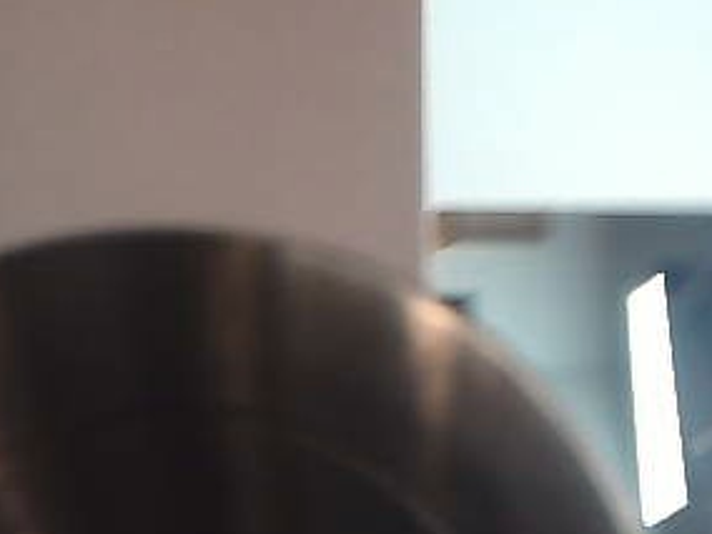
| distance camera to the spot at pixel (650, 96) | 2.03 metres. |
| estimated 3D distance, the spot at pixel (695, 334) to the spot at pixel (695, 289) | 0.25 metres. |
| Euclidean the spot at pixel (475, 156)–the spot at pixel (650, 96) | 0.33 metres. |
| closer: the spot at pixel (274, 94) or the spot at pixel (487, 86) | The spot at pixel (274, 94). |
